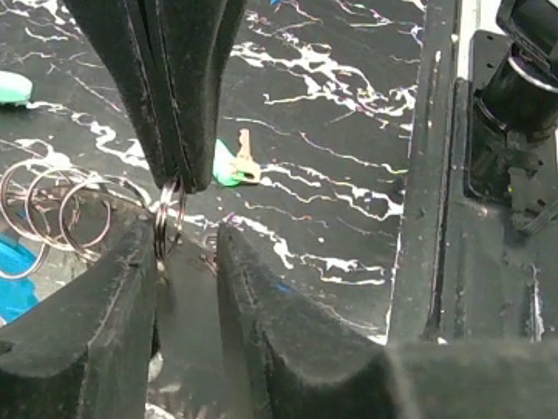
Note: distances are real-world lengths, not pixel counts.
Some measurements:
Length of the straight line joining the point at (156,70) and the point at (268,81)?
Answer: ~407 mm
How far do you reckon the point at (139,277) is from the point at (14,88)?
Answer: ~380 mm
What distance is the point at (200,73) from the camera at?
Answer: ~116 mm
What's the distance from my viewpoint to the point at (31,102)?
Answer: ~454 mm
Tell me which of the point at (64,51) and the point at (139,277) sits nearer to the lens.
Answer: The point at (139,277)
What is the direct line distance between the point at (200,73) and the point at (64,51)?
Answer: ~423 mm
